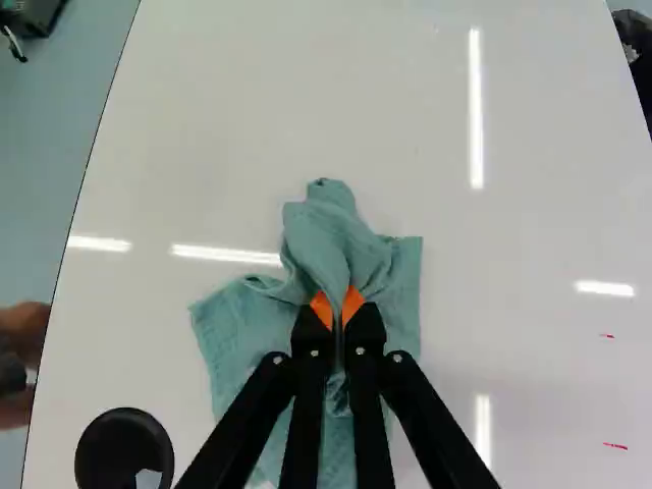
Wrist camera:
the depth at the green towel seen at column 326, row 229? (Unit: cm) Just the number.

19.4

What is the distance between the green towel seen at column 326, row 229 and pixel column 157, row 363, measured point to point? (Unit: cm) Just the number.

18.3

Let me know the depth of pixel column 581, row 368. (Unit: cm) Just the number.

20.2

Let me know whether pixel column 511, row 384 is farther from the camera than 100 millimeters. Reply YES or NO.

YES

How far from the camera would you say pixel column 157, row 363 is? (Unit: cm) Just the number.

20.4

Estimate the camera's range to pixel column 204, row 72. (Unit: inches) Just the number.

10.4

